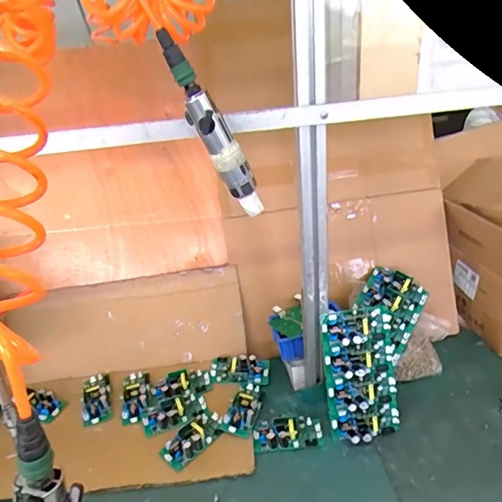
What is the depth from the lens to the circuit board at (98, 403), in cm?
83.7
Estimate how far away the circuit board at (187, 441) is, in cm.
73.5
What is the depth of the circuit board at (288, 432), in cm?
72.8
